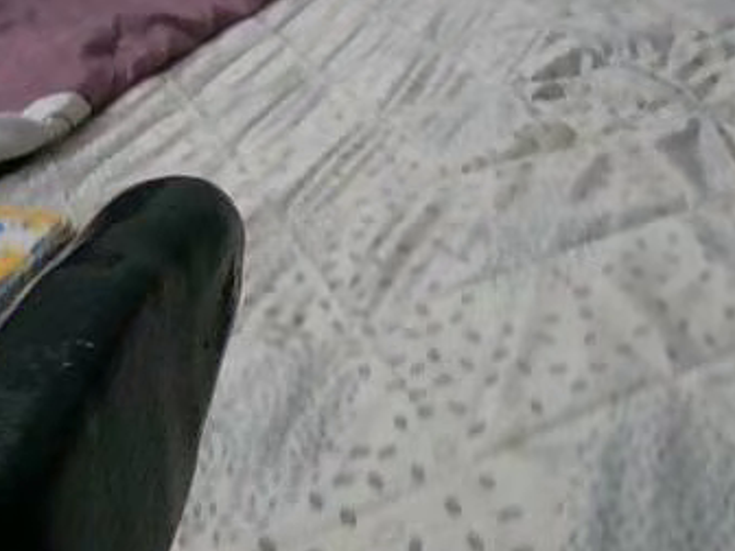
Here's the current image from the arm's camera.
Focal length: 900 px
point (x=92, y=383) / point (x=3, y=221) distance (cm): 47.0
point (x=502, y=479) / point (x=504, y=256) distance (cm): 13.8
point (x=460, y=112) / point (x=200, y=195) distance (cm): 48.7
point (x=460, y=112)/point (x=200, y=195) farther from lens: point (x=460, y=112)
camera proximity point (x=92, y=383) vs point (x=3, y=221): point (x=92, y=383)
